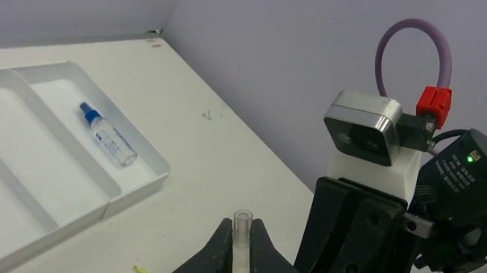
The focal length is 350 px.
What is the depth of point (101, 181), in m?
0.518
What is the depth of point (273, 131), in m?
0.893
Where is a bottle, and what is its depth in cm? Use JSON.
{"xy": [106, 135], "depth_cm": 56.5}
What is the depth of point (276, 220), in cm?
71.4
